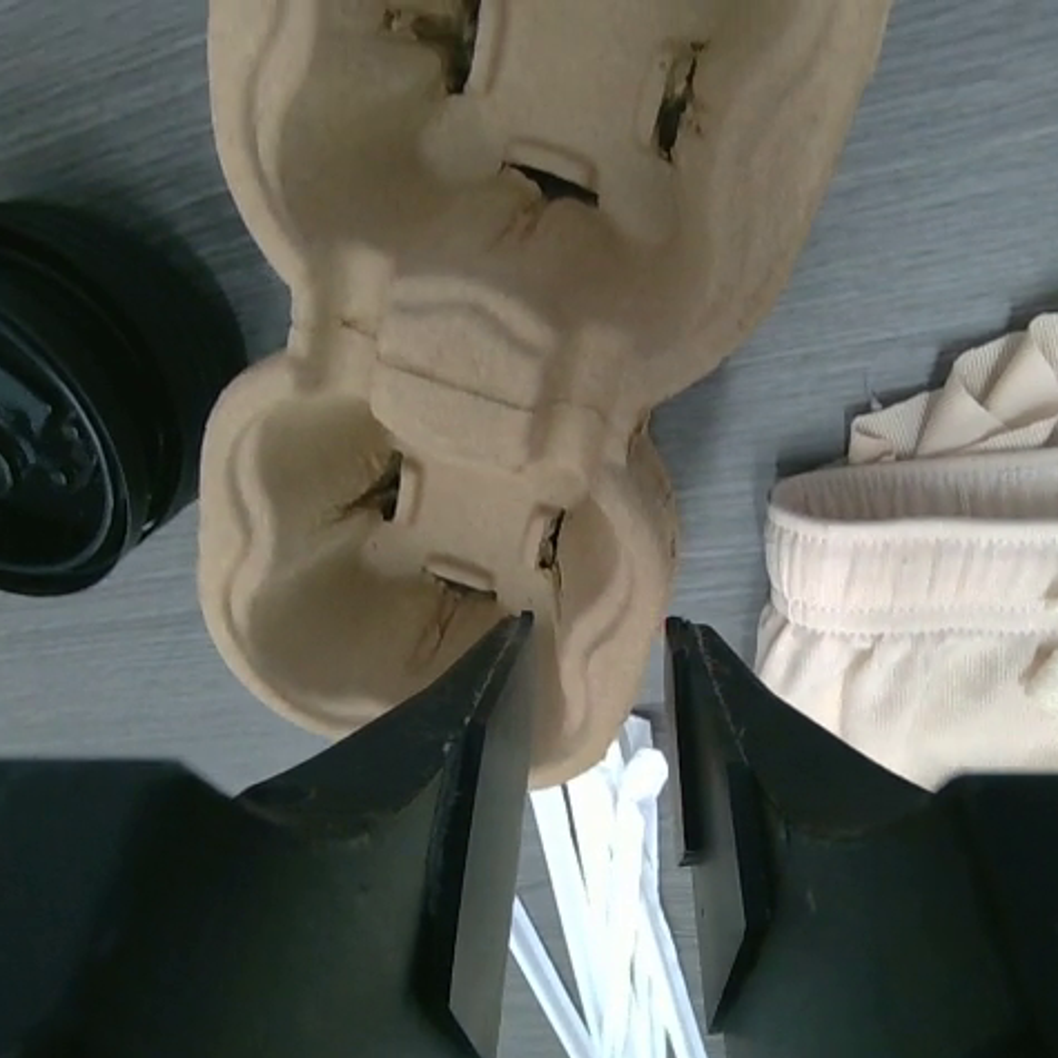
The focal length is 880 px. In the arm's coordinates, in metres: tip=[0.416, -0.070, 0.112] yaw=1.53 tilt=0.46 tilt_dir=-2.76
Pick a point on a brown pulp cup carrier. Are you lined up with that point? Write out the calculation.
Brown pulp cup carrier: at (462, 268)
Where the gripper would land: (634, 555)
Error right in the image ≈ -0.034 m
Error up in the image ≈ 0.055 m
Image right, in the arm's axes = (cos(yaw), sin(yaw)) = (cos(1.53), sin(1.53)) = (0.041, 0.999)
Image up, in the arm's axes = (-sin(yaw), cos(yaw)) = (-0.999, 0.041)
Move = error right · image right + error up · image up = -0.034 · (0.041, 0.999) + 0.055 · (-0.999, 0.041) = (-0.056, -0.032) m
New position = tip + move = (0.416, -0.070) + (-0.056, -0.032) = (0.360, -0.102) m
Distance to move = √((-0.056)² + (-0.032)²) = 0.064 m
Lined up (within 0.02 m)? 0.064 ≥ 0.02, so no
